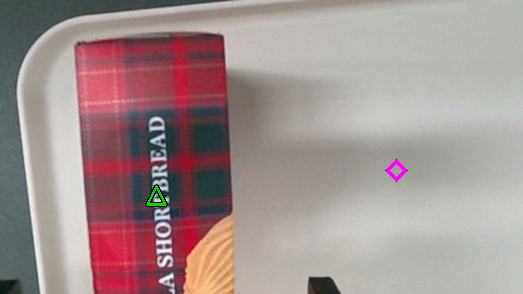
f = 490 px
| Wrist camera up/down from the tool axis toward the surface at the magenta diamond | up |
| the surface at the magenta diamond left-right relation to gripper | right |
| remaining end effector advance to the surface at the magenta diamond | 7.2 cm |
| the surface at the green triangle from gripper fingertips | 5.2 cm |
